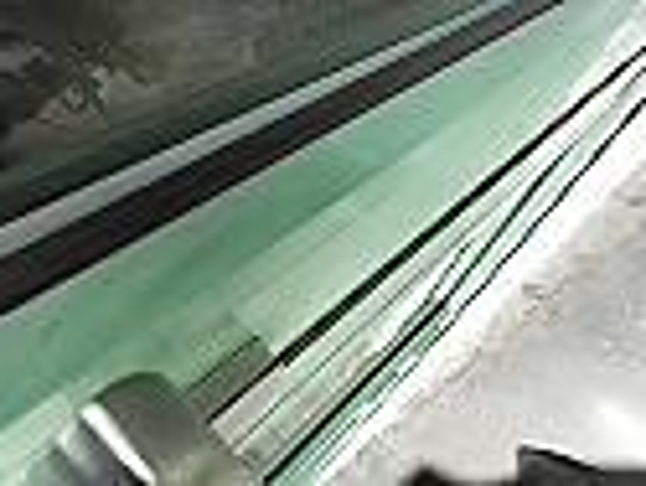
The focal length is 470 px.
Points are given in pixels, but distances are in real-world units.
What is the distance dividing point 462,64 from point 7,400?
193 mm

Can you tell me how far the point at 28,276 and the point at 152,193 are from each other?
0.037 m

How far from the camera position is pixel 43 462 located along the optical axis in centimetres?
13.0

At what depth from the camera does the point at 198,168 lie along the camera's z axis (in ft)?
0.448

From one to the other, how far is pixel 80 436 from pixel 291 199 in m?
0.094

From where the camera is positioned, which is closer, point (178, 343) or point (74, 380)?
point (74, 380)

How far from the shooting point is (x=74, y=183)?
0.119 meters

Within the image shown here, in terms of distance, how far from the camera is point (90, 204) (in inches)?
4.71

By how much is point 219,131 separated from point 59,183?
49 mm

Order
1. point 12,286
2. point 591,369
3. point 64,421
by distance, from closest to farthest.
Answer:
point 12,286, point 64,421, point 591,369

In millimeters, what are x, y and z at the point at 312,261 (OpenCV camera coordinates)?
(-5, 8, 204)

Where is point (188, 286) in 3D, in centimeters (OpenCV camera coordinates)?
(-4.3, 1.4, 14.6)

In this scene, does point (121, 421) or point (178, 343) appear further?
point (178, 343)

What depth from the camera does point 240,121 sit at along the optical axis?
0.148 metres

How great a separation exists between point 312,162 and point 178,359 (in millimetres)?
90

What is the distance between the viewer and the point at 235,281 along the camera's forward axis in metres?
0.166

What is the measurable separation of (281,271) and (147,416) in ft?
0.281

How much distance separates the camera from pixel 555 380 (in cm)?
108.1

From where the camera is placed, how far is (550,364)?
3.580 ft

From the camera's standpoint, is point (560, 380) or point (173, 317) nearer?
point (173, 317)

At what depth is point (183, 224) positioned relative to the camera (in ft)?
0.430

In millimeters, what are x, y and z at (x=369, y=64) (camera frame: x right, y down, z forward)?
(17, -66, 173)

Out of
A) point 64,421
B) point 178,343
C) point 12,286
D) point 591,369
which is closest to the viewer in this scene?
point 12,286
